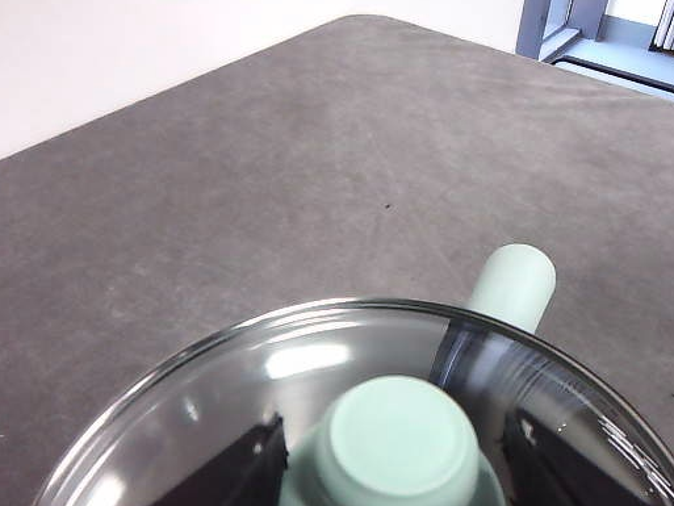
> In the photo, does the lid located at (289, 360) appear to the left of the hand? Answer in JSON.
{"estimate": true}
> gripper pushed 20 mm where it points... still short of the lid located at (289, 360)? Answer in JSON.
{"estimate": true}
